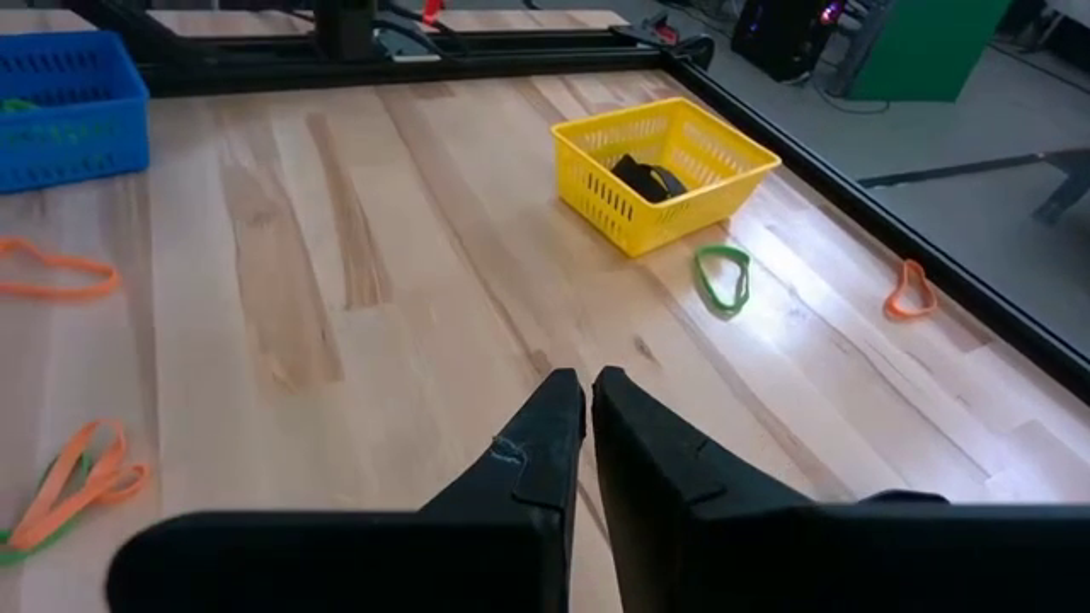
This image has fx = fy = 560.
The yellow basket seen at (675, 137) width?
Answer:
16.8cm
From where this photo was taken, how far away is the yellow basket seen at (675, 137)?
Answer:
49.2cm
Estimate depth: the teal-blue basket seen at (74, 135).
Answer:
34.5cm
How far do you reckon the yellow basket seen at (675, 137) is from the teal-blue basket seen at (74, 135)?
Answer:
43.9cm
